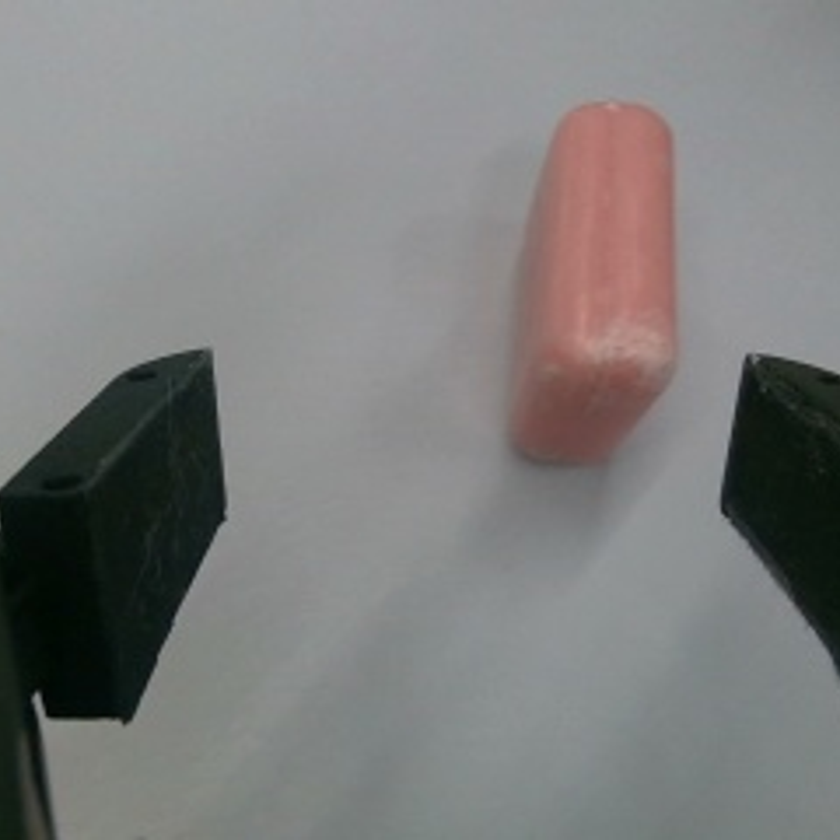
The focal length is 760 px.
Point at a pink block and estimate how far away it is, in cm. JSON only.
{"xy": [596, 285], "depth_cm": 15.9}
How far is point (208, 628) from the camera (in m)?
0.178
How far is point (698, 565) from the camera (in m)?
0.190
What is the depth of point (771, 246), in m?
0.230
